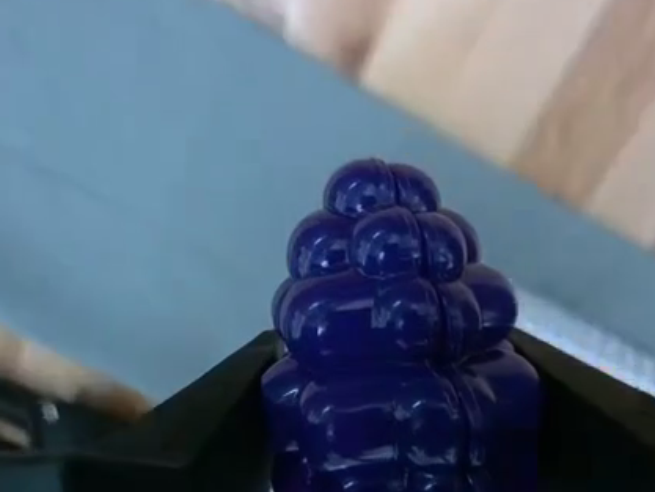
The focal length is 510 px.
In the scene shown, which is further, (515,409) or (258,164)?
(258,164)

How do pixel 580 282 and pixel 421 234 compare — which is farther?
pixel 580 282

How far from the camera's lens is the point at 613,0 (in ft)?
0.757

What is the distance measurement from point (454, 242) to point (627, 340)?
26.1 centimetres

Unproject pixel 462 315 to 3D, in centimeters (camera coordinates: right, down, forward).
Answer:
(2.2, 1.1, 8.3)

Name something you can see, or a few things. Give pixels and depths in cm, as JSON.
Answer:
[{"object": "grey mat", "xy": [181, 246], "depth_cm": 29.6}]

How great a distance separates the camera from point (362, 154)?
266 mm

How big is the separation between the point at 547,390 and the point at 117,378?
31.0 cm

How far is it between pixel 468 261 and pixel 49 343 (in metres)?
0.310

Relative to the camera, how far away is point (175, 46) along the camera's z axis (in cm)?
25.6

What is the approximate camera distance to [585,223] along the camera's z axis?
0.269 m

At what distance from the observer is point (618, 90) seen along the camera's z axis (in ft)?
0.802

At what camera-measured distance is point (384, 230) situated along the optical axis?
0.280 ft

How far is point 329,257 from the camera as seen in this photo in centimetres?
9.2

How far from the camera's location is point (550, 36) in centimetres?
23.9

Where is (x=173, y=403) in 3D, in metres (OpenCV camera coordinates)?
(-0.022, 0.022, 0.072)

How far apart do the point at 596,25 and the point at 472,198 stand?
0.320 ft

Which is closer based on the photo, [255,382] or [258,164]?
[255,382]
